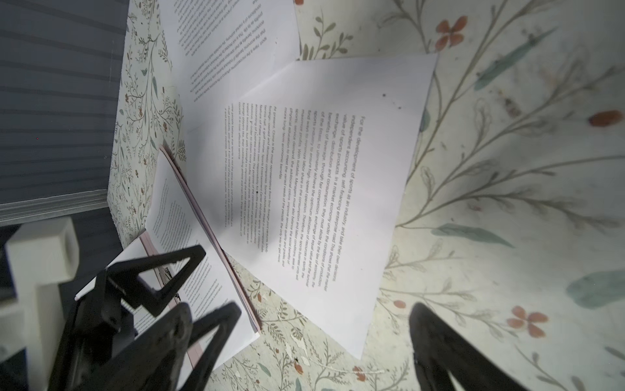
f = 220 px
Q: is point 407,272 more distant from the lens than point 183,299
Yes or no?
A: No
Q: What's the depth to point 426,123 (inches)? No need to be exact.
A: Point 426,123 sits about 5 inches away.
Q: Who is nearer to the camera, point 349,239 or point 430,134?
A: Point 430,134, it seems.
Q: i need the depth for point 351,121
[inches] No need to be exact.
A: 6 inches from the camera.
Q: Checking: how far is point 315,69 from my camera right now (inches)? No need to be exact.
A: Maybe 6 inches.
